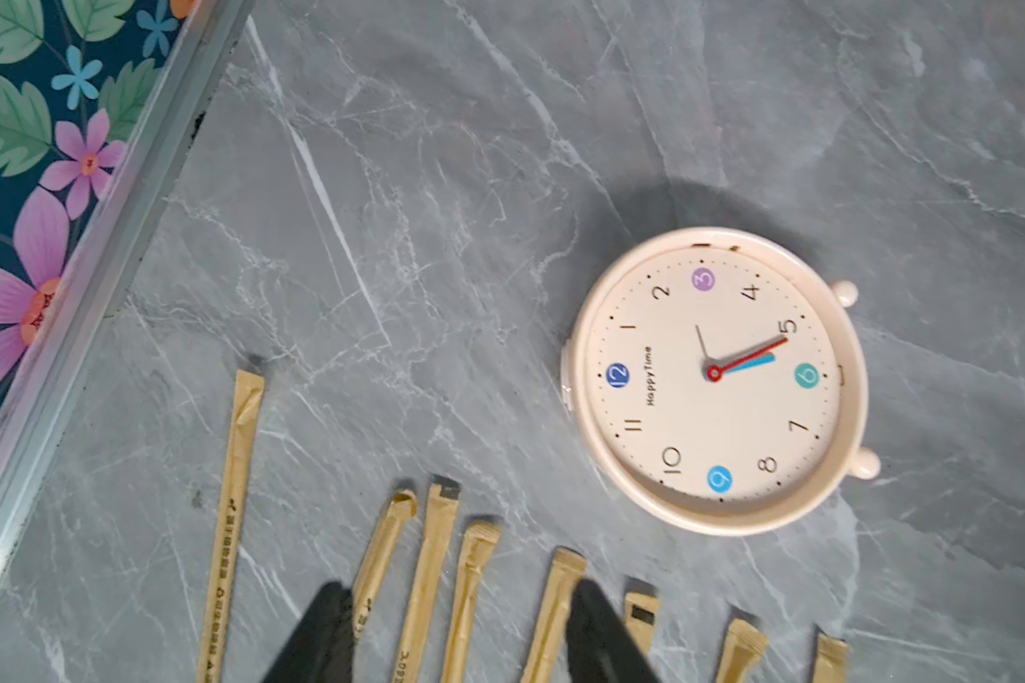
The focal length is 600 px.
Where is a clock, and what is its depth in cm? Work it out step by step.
Pixel: (712, 359)
Opposite edges: (566, 401), (864, 362)
Apparent size = √((864 - 566)² + (401 - 362)²) = 301 px
True size ≈ 12.9 cm
Distance from the camera = focal length · true size / apparent size = 600 · 12.9 / 301 = 25.7 cm
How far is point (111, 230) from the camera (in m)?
0.36
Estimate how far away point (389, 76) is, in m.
0.35
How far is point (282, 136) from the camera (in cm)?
34.3
